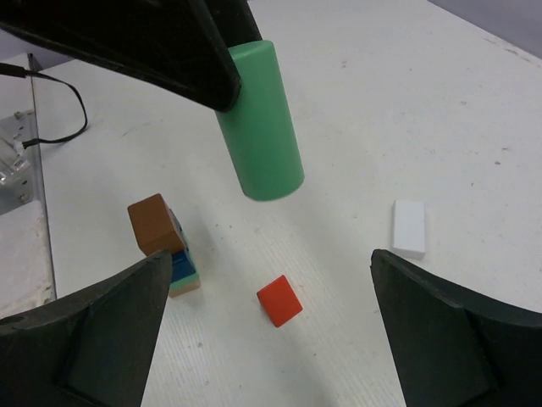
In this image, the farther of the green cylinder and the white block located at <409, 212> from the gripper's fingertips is the white block.
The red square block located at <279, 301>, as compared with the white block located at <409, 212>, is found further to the left in the image.
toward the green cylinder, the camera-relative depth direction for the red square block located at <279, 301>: closer
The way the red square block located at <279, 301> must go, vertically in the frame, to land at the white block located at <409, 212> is up.
